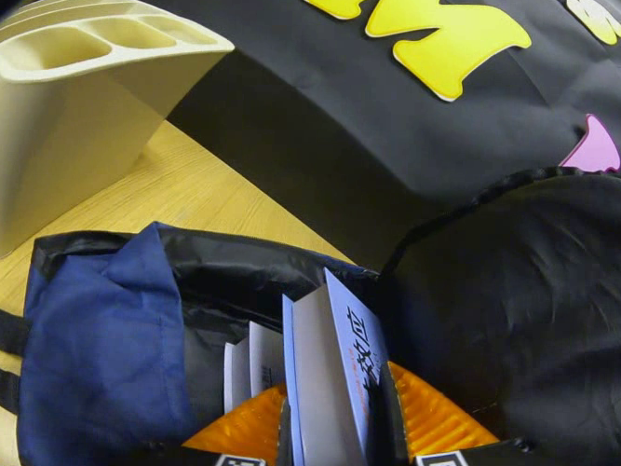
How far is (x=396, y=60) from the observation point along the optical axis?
16.36 inches

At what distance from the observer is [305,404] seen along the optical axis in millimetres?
109

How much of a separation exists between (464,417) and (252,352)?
126mm

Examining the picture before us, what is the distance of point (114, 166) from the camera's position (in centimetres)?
24.4

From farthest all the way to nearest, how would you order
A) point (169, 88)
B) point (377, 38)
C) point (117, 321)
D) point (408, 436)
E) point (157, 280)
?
point (377, 38), point (169, 88), point (157, 280), point (117, 321), point (408, 436)

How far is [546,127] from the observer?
0.417 meters

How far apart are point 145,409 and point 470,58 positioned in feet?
2.212

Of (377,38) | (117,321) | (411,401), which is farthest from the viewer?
(377,38)

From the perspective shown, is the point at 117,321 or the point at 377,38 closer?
the point at 117,321

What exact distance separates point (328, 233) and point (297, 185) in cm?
12.9

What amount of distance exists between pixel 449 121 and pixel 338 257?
36.8 cm

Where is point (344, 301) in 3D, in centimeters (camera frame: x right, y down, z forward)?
(1.8, 4.3, 16.0)

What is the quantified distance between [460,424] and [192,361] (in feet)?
0.554

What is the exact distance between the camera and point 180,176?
0.392 m

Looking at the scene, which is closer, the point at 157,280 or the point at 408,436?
the point at 408,436

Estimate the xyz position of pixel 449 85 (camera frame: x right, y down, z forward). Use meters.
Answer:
(0.233, -0.307, 0.422)

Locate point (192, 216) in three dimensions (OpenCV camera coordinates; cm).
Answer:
(-15.3, -2.6, 36.0)

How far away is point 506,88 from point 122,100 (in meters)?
0.593

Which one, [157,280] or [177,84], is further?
[177,84]

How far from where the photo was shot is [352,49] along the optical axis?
1.354 feet

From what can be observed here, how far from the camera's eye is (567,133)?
1.301 ft

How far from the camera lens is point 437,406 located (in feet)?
0.300

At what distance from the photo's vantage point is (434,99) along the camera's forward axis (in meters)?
0.437
